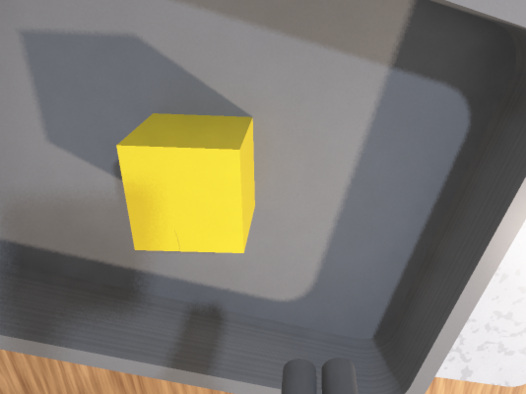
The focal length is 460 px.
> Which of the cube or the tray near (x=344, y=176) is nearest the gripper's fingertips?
The cube
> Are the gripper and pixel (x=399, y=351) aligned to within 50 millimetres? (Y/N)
N
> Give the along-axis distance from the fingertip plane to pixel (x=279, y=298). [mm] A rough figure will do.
About 115 millimetres
